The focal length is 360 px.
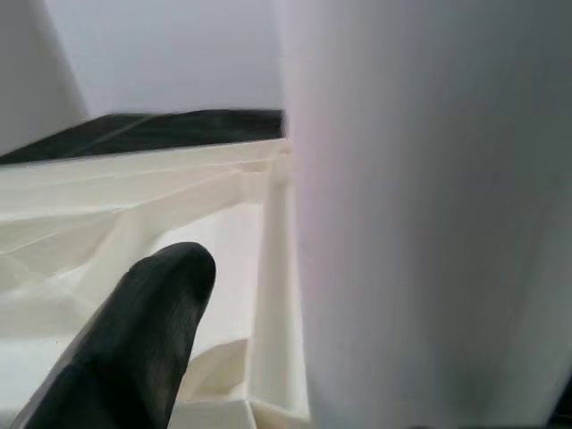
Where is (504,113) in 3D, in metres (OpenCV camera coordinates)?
(0.024, -0.011, 0.040)

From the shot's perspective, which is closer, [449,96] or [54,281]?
[449,96]

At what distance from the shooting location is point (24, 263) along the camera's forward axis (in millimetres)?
236

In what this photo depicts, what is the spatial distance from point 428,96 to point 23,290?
9.75 inches

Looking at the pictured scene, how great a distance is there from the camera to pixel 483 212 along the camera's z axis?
4.7 cm

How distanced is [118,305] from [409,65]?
62 millimetres

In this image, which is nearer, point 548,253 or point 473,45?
point 473,45

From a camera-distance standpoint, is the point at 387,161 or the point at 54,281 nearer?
the point at 387,161

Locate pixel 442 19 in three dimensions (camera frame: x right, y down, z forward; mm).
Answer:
(16, -20, 38)

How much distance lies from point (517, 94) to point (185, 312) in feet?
0.23

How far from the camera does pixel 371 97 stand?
0.04 meters

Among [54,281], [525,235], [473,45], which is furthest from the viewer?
[54,281]

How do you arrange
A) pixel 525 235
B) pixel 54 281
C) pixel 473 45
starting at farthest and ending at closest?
pixel 54 281, pixel 525 235, pixel 473 45

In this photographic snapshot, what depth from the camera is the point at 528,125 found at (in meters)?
0.04

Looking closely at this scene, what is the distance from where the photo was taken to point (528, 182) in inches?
1.69

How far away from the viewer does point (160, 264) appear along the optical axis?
0.260ft

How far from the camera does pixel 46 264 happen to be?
233 millimetres

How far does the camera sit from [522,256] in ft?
0.18

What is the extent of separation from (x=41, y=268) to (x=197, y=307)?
0.20m

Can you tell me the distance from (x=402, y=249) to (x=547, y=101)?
0.99 inches

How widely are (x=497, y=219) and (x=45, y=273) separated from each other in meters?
0.26

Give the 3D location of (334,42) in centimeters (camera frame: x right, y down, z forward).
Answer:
(0.6, -2.2, 4.7)

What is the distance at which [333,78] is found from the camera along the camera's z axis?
1.91 inches
